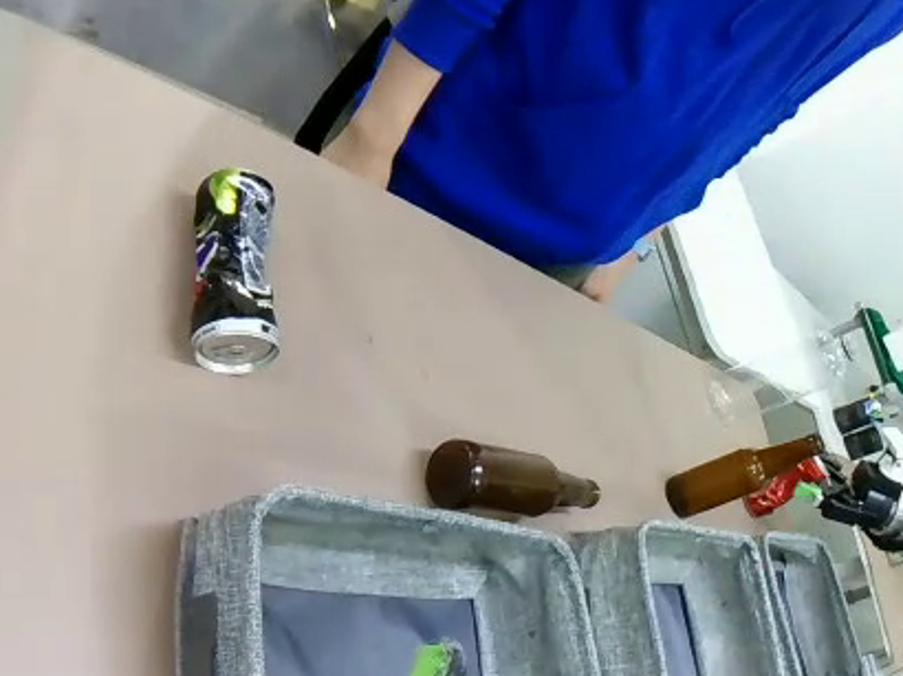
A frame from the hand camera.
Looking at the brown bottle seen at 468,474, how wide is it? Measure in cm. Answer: 4.7 cm
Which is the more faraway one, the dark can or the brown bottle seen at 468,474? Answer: The brown bottle
